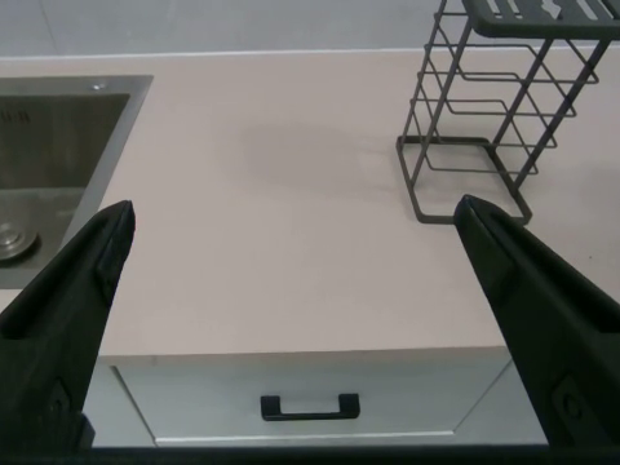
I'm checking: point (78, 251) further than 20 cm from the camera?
No.

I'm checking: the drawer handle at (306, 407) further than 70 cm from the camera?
No.

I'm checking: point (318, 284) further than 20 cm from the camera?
Yes.

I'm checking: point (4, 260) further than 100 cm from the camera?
No.

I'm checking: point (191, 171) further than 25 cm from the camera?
Yes.

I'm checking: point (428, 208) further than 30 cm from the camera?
Yes.

